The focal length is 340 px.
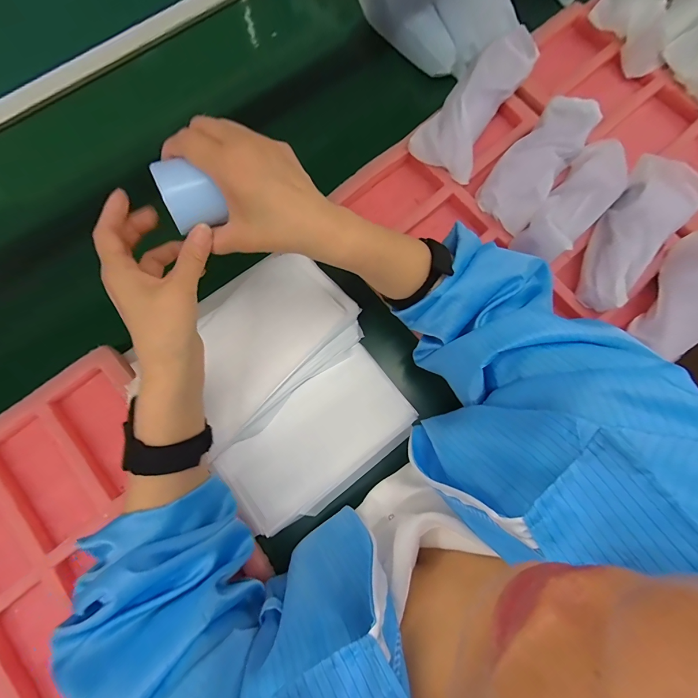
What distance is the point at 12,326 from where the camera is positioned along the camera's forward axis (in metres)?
1.11

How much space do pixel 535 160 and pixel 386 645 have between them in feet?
1.64

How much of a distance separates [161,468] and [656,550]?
12.31 inches

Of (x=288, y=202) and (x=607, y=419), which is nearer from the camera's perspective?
(x=607, y=419)

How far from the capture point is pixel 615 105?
511 millimetres

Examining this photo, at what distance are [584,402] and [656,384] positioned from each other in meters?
0.04

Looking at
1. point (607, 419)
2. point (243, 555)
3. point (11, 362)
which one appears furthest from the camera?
point (11, 362)

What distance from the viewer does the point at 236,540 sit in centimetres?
31.8

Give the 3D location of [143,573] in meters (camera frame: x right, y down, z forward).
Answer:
(-0.147, 0.161, 0.243)

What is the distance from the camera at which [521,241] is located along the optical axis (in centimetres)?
41.1

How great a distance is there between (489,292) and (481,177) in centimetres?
21.7

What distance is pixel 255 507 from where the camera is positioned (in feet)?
1.30

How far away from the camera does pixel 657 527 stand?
0.16 metres

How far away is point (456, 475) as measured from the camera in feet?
0.86

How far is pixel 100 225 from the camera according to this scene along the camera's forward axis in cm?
26.4

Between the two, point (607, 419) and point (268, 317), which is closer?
point (607, 419)

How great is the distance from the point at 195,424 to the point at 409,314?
233 mm

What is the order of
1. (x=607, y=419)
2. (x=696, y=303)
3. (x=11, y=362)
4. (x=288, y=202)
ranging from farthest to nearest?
1. (x=11, y=362)
2. (x=696, y=303)
3. (x=288, y=202)
4. (x=607, y=419)

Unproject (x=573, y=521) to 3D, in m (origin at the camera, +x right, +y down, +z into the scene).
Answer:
(0.117, 0.090, 0.177)

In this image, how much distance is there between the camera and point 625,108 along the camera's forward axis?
50.8 cm

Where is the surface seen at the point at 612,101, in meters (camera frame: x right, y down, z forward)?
(0.398, -0.374, 0.511)

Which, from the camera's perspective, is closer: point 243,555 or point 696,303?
point 243,555

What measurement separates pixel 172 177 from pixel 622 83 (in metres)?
0.64
